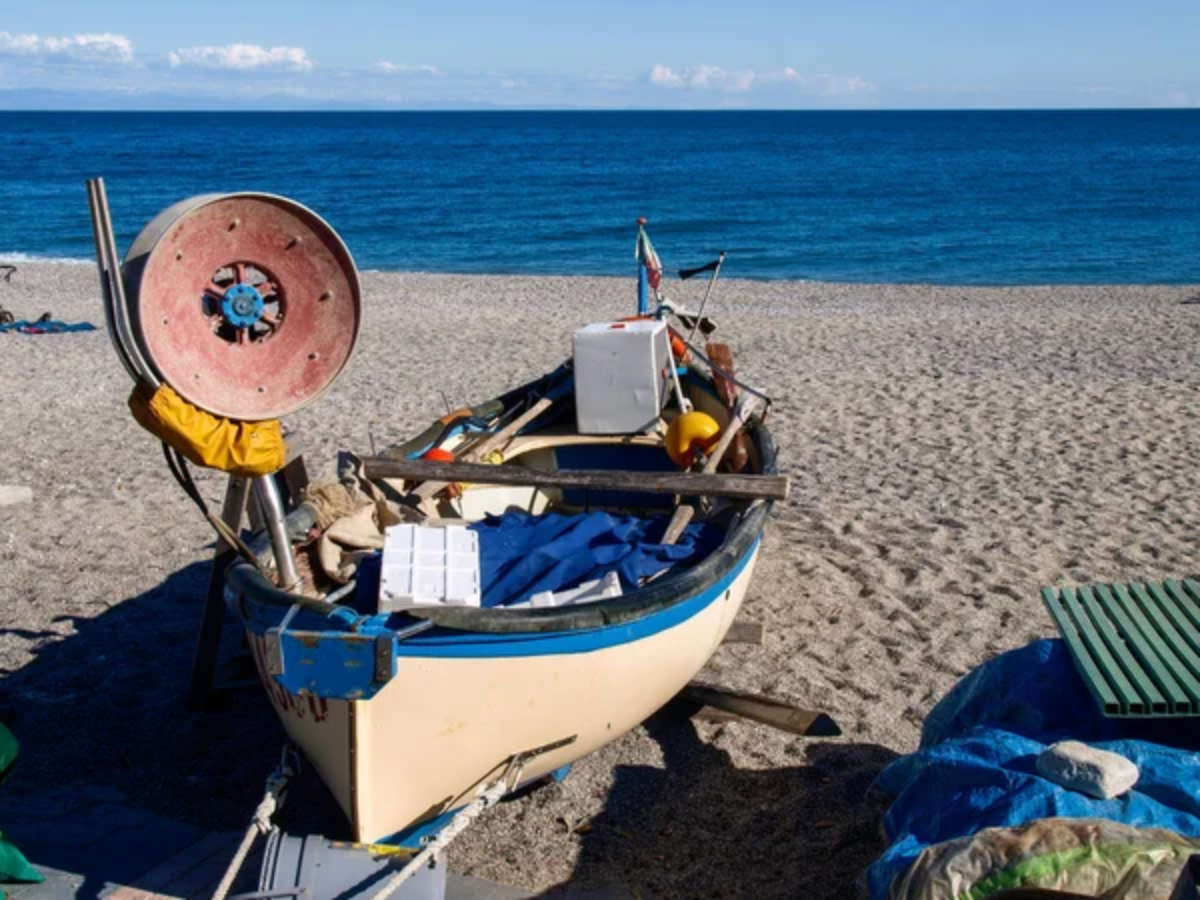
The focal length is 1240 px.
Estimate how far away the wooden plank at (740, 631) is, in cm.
619.9
